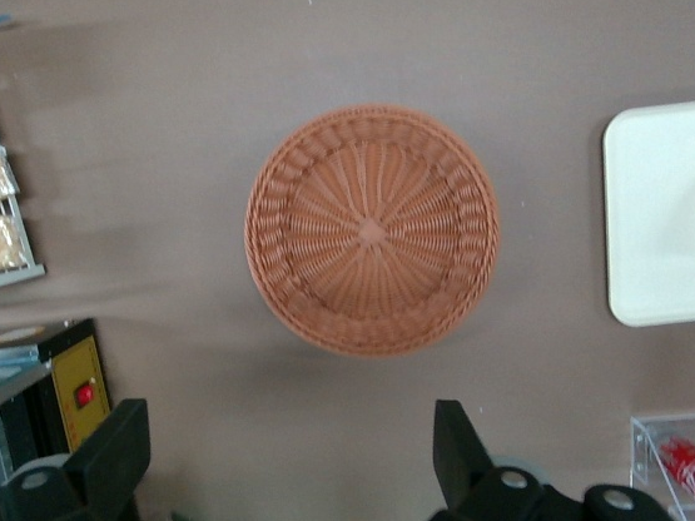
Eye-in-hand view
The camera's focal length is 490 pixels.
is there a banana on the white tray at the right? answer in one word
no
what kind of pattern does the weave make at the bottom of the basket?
The strands spread out from the center like a sunburst.
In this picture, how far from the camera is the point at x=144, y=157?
Around 60.7 centimeters.
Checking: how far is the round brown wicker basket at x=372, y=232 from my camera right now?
Around 60.5 centimeters.
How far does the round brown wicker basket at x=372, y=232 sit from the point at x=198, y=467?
Around 40.8 centimeters.
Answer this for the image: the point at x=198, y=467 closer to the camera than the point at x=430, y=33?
No.
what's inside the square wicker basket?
it's empty, and it's round, not square
